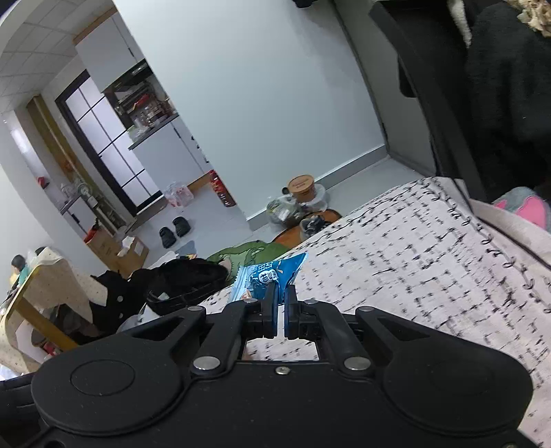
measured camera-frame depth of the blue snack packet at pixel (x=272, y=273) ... 15.7 centimeters
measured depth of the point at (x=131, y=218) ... 290.8 centimeters
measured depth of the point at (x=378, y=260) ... 34.9 centimeters
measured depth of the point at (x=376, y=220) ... 39.9 centimeters
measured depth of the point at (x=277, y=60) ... 106.7 centimeters
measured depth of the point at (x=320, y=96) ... 120.7 centimeters
